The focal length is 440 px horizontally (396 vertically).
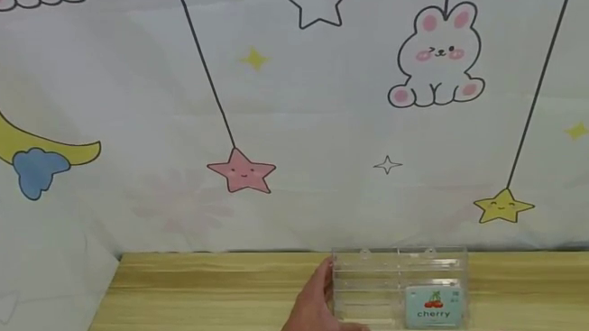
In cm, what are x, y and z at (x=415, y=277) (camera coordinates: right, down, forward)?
(19.1, 19.6, 67.6)

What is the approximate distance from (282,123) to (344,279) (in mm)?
290

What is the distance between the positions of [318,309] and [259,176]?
0.235 m

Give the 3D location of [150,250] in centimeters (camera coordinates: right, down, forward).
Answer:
(-26.4, 17.4, 81.1)

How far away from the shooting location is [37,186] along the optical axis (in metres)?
0.642

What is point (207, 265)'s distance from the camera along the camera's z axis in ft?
2.550

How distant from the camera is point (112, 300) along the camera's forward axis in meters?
0.743

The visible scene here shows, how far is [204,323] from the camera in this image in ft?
2.235

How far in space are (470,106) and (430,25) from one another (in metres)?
0.136

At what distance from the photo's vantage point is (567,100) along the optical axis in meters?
0.535

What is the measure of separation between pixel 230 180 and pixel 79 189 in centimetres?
24.0

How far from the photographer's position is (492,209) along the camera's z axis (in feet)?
2.267

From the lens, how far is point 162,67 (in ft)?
1.808

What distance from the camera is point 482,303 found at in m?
0.657

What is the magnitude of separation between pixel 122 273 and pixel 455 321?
1.865 feet

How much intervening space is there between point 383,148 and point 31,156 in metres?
0.496

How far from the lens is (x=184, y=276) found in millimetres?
763

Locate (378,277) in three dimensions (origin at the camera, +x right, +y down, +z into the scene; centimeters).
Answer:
(13.1, 19.4, 67.3)
